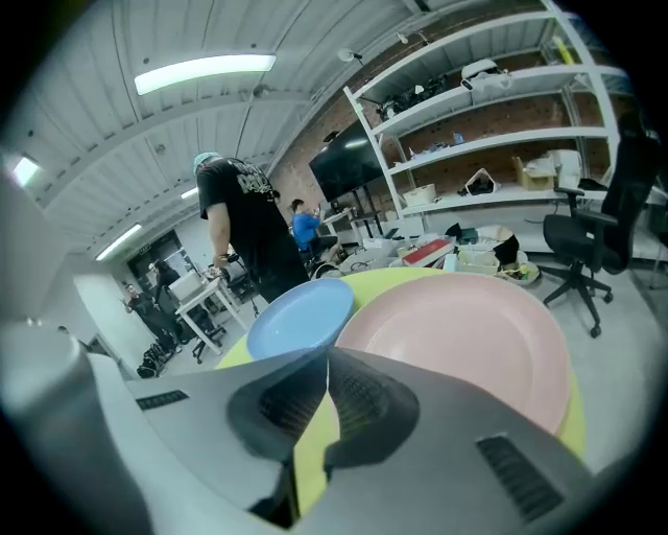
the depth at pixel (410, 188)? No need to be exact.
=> about 68 inches
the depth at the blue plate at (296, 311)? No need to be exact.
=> about 15 inches
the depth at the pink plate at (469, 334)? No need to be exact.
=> about 6 inches
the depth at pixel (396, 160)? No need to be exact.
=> about 65 inches
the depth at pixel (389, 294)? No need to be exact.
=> about 9 inches
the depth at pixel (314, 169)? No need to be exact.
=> about 84 inches
